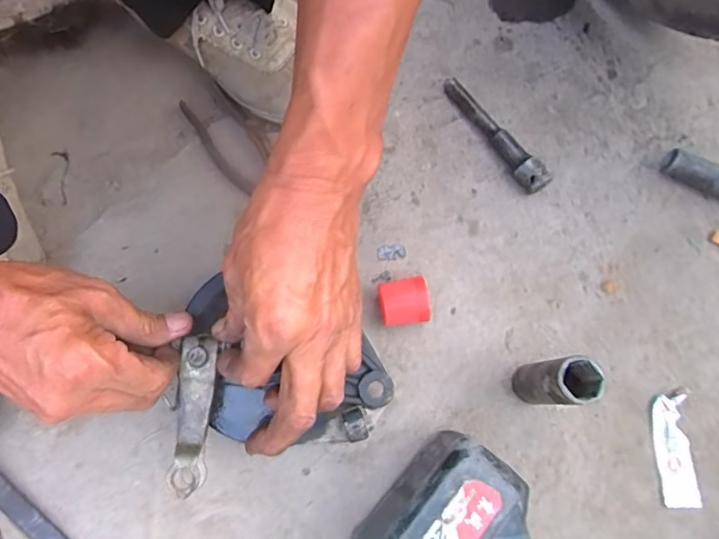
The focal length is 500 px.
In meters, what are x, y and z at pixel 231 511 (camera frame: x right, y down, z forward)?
(-0.093, 0.175, 0.356)

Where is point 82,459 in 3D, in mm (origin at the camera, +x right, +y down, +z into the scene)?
(-206, 141, 357)

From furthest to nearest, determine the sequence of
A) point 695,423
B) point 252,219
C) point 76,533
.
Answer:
point 695,423 > point 76,533 > point 252,219

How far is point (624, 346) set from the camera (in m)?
0.405

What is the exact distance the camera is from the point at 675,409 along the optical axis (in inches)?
15.54

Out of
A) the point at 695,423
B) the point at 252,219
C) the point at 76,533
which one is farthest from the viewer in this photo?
the point at 695,423

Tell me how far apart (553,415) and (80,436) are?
355mm

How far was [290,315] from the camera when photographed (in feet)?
0.843

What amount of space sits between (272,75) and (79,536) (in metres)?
0.379

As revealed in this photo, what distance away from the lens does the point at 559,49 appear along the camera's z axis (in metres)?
0.474

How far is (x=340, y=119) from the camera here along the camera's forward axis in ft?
0.847

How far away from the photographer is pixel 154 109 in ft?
1.453

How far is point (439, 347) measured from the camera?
396mm

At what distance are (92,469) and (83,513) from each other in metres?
0.030

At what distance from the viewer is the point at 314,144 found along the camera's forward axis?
0.846ft

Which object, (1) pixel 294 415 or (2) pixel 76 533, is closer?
(1) pixel 294 415

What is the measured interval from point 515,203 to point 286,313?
25.2cm

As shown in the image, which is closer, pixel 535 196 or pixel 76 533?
pixel 76 533

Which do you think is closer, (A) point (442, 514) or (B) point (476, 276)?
(A) point (442, 514)

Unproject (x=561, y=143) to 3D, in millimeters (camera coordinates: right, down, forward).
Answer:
(171, -108, 448)

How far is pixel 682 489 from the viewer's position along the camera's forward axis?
0.383 metres

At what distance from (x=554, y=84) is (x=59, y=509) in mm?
527

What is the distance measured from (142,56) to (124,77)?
2.5cm
